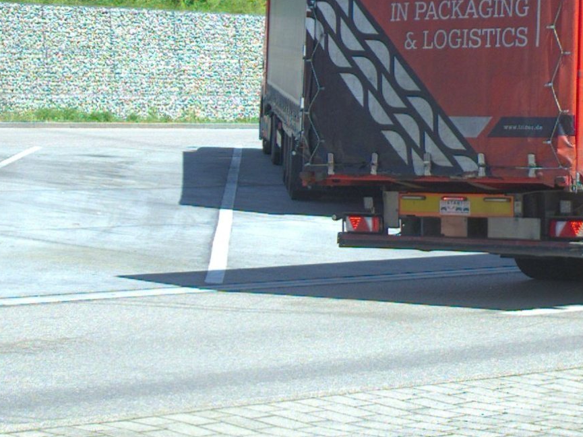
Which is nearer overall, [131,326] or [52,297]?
[131,326]

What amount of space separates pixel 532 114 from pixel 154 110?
3656 cm

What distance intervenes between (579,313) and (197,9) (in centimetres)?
3861

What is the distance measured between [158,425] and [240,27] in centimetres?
4638

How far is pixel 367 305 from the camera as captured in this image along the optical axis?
17217 millimetres

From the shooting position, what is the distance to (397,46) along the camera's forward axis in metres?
17.1

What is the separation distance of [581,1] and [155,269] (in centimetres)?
534

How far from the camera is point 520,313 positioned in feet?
54.6

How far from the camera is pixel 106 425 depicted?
10.3 meters

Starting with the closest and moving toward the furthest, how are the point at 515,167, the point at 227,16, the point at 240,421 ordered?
the point at 240,421, the point at 515,167, the point at 227,16

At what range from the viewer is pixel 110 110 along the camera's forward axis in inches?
2026

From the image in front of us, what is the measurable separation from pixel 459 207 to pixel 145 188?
13.2 meters

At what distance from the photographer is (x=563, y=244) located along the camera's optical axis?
652 inches

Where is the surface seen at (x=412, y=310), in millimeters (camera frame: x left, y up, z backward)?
(-873, -663, -16771)

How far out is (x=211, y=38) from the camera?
54.9 m

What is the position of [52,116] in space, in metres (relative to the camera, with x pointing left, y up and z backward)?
(5.12, 2.17, -49.55)

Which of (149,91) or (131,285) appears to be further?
(149,91)

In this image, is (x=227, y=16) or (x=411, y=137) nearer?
(x=411, y=137)

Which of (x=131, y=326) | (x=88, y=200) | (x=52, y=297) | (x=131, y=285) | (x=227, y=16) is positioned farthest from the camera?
(x=227, y=16)

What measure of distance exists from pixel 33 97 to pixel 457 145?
34.6 m

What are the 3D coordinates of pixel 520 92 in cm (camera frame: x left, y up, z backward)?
(-162, 88, -1632)

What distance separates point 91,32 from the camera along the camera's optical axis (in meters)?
52.3

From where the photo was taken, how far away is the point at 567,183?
16.1m
